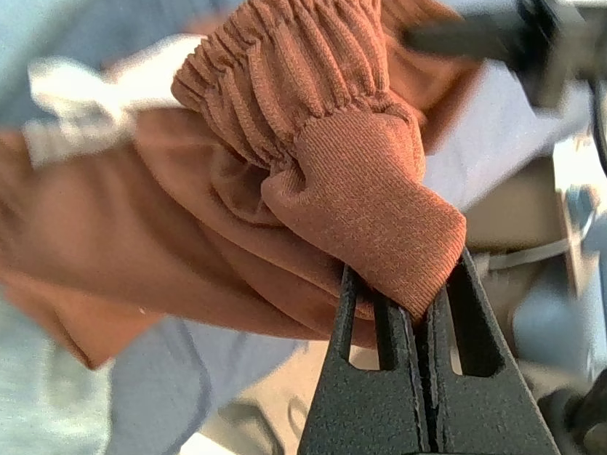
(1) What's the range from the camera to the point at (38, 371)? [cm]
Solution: Maybe 29.4 cm.
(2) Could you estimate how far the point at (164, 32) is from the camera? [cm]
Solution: The camera is 36.5 cm from the point at (164, 32).
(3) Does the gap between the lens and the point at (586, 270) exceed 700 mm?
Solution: Yes.
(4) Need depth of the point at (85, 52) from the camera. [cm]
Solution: That's 33.2 cm.
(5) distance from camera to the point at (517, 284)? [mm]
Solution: The depth is 1337 mm.
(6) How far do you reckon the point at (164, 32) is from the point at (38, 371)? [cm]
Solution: approx 24.6 cm
